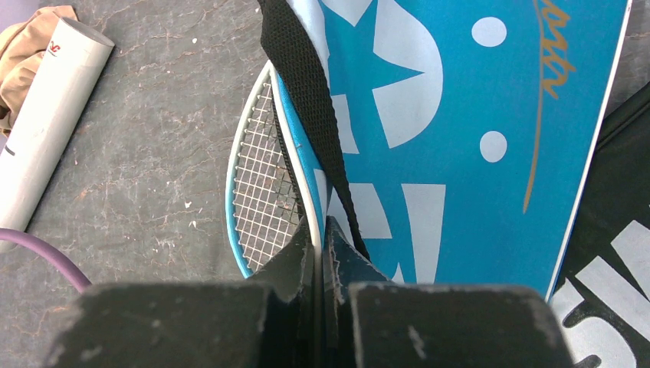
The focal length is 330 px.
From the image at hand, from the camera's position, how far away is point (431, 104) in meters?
0.220

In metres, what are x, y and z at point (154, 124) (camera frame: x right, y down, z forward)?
(-0.220, -0.079, 0.430)

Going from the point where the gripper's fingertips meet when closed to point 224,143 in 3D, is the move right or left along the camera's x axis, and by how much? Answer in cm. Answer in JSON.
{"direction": "left", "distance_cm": 10.9}

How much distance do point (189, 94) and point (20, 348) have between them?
0.520 m

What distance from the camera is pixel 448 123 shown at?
219 millimetres

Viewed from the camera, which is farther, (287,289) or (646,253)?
(646,253)

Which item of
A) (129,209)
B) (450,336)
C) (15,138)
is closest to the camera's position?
(450,336)

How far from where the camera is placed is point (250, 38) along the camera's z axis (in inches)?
14.39

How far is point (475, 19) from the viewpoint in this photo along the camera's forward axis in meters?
0.223

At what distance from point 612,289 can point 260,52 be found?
1.155ft

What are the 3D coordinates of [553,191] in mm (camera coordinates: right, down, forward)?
(146, 4, 208)

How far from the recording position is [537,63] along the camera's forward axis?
0.704 ft

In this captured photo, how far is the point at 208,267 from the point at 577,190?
0.335 m

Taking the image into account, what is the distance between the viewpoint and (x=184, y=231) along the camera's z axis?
1.262 ft

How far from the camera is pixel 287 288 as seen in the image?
72 mm

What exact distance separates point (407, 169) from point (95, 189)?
470 mm

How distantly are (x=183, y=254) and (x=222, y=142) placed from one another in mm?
138

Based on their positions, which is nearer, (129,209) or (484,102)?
(484,102)

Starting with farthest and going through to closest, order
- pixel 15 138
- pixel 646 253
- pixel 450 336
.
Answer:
pixel 15 138 → pixel 646 253 → pixel 450 336

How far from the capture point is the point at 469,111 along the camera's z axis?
21.8 centimetres

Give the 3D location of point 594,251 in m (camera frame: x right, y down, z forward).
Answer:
(0.164, 0.040, 0.198)

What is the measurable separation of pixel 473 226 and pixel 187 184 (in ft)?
1.028

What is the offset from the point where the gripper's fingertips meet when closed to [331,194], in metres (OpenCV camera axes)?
(0.005, -0.013, -0.014)

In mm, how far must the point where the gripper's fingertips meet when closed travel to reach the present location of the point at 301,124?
46

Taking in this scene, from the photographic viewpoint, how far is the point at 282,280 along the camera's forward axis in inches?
3.10

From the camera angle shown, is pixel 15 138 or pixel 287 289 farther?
pixel 15 138

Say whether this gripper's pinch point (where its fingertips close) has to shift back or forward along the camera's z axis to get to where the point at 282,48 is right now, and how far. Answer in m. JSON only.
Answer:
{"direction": "back", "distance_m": 0.023}
